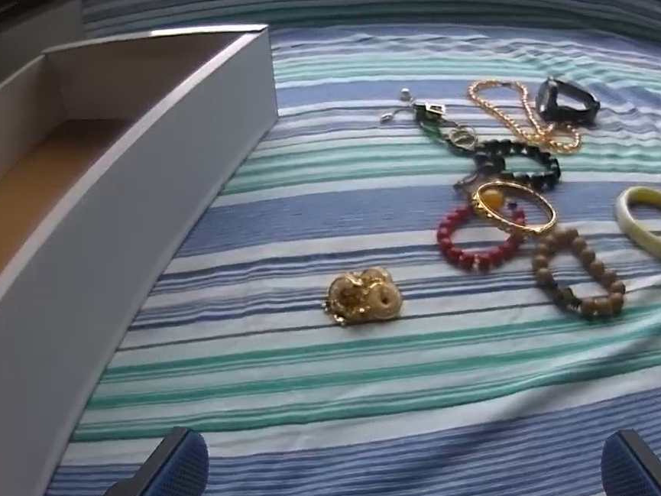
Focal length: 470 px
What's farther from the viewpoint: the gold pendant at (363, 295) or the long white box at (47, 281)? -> Looks like the gold pendant.
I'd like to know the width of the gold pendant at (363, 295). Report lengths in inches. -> Maybe 1.8 in.
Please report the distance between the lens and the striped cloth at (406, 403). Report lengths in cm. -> That's 25.1 cm.
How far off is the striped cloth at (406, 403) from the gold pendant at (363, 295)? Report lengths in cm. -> Just about 7.3 cm.
